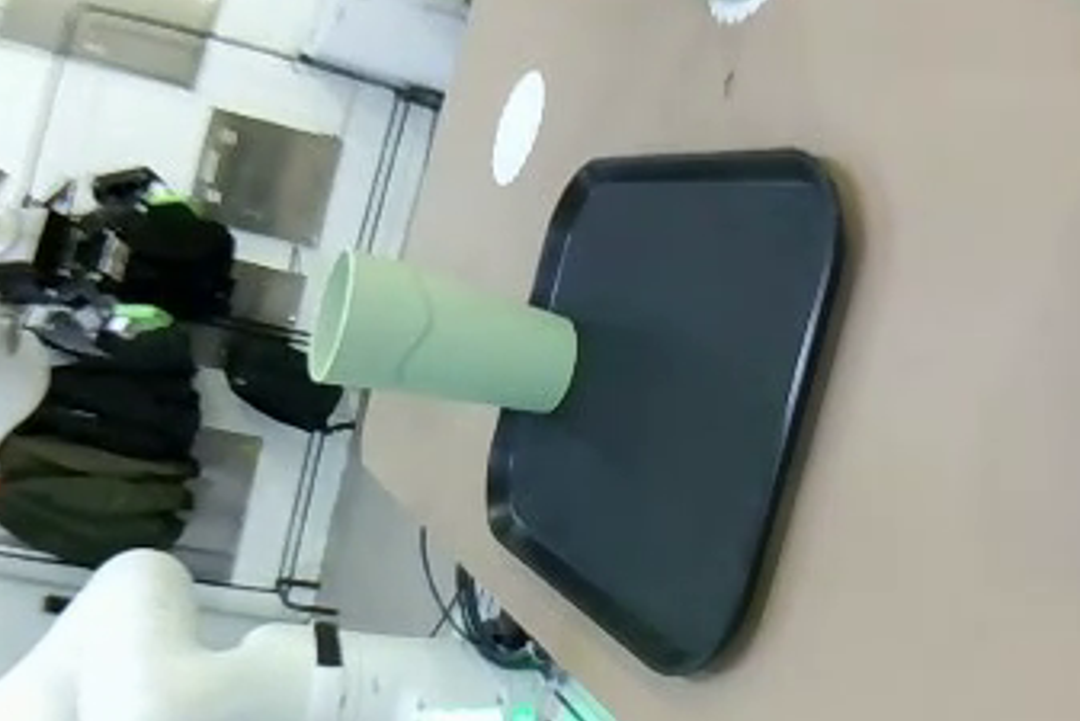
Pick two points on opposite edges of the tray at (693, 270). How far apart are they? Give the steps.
True size ~ 26.5 cm
Edges: (599, 626), (723, 154)
Size in pixels = sqrt((723 - 599)**2 + (626 - 154)**2) = 488 px
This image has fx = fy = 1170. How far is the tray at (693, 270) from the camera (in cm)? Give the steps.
Depth = focal length * true size / size in pixels = 1170 * 26.5 / 488 = 63.5 cm
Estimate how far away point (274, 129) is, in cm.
416.6
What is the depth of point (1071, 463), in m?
0.378
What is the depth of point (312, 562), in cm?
462.8
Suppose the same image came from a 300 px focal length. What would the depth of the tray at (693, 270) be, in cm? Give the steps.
Depth = focal length * true size / size in pixels = 300 * 26.5 / 488 = 16.3 cm
